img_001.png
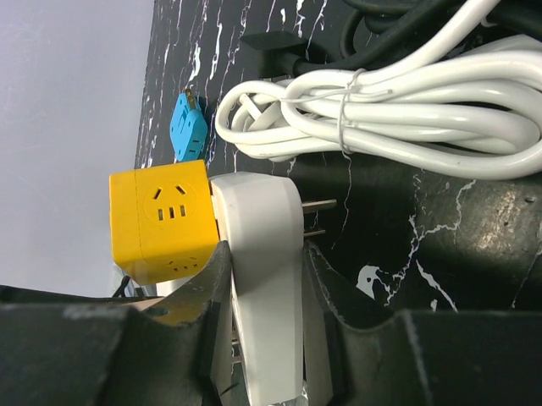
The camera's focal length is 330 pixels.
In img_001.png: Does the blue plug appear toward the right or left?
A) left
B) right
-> A) left
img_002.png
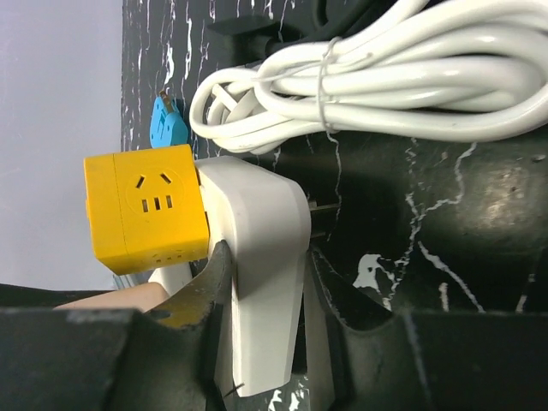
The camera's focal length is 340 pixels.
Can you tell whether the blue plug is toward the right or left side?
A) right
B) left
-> B) left
